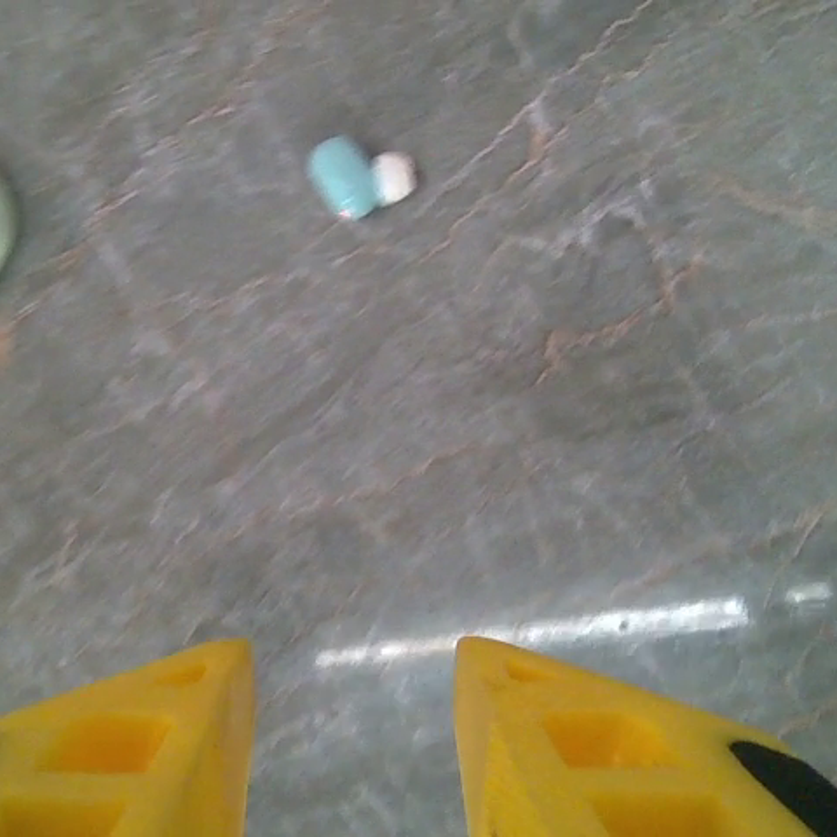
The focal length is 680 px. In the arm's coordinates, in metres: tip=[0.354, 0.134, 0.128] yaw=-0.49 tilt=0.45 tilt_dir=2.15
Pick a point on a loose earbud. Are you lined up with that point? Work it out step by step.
Loose earbud: at (346, 176)
Spot straight below the gripper: (504, 453)
Gap right in the image ≈ -0.041 m
Gap up in the image ≈ 0.073 m
Image right, in the arm's axes = (cos(yaw), sin(yaw)) = (cos(-0.49), sin(-0.49)) = (0.882, -0.471)
Image up, in the arm's axes = (-sin(yaw), cos(yaw)) = (0.471, 0.882)
Move = gap right * image right + gap up * image up = -0.041 * (0.882, -0.471) + 0.073 * (0.471, 0.882) = (-0.002, 0.084) m
Goal = tip + move = (0.354, 0.134) + (-0.002, 0.084) = (0.352, 0.218) m
Length of the move = sqrt((-0.002)^2 + 0.084^2) = 0.084 m
Lined up (within 0.02 m)? 0.084 >= 0.02, so no
